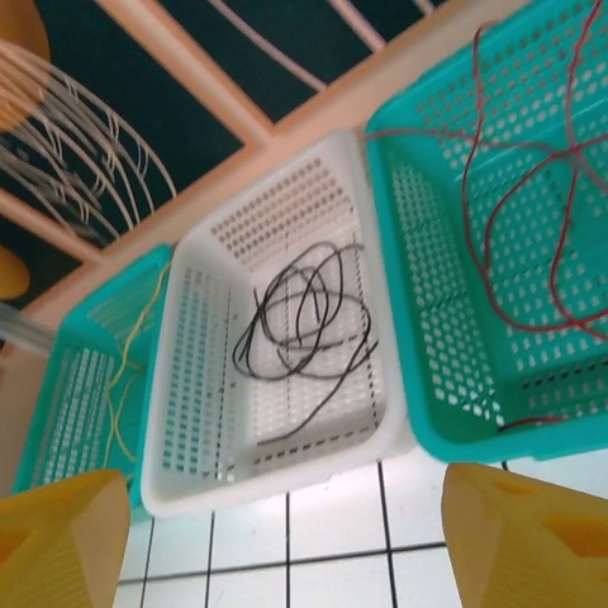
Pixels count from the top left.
> Right or left: which way to slide the gripper toward the white basket located at column 210, row 418? Tell me briefly.
Left, as far as I can tell.
> Does the teal basket located at column 478, row 374 appear on the left or right relative to the tool tip? Tell me briefly.
Should be right.
> What distance is the white basket located at column 210, row 418 from the camera at? Tell me briefly.
It's roughly 20.6 inches from the lens.
